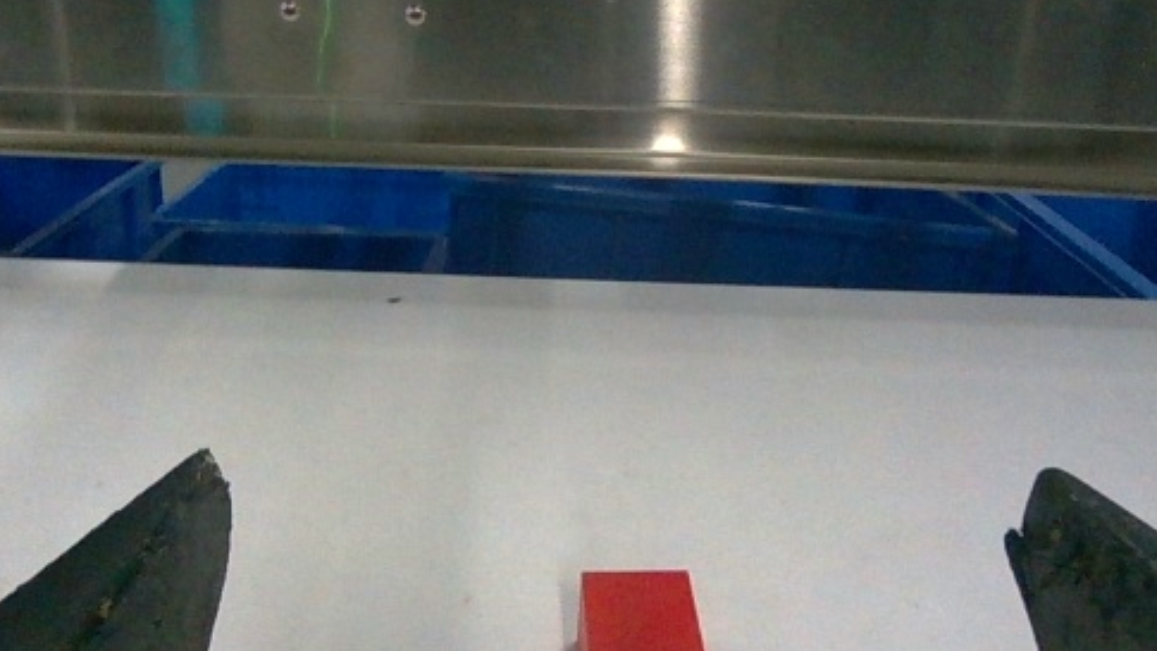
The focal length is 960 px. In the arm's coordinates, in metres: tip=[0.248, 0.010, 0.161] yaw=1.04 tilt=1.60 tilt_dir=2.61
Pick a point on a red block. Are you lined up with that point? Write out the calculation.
Red block: at (642, 640)
Where the gripper would land if it went straight down: below the image
Error right in the image ≈ 0.021 m
Error up in the image ≈ 0.120 m
Image right, in the arm's axes = (cos(yaw), sin(yaw)) = (cos(1.04), sin(1.04)) = (0.506, 0.862)
Image up, in the arm's axes = (-sin(yaw), cos(yaw)) = (-0.862, 0.506)
Move = error right * image right + error up * image up = 0.021 * (0.506, 0.862) + 0.120 * (-0.862, 0.506) = (-0.093, 0.079) m
Target = tip + move = (0.248, 0.010) + (-0.093, 0.079) = (0.155, 0.089) m
Distance to move = sqrt((-0.093)^2 + 0.079^2) = 0.122 m
Lined up (within 0.02 m)? 0.122 >= 0.02, so no
